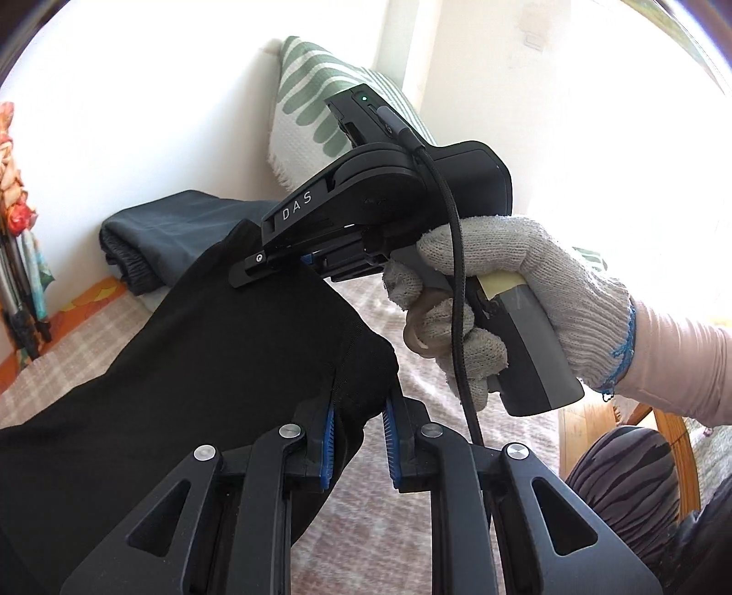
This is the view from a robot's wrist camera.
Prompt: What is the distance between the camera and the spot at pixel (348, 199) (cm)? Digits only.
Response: 11.4

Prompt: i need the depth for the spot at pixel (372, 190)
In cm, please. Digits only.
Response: 11.0

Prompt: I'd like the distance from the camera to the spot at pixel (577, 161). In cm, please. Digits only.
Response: 93.0

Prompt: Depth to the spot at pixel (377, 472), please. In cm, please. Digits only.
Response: 20.3

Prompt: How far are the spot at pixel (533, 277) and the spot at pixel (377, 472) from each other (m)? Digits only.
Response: 0.189

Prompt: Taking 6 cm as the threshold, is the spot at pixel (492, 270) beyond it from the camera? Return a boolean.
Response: true

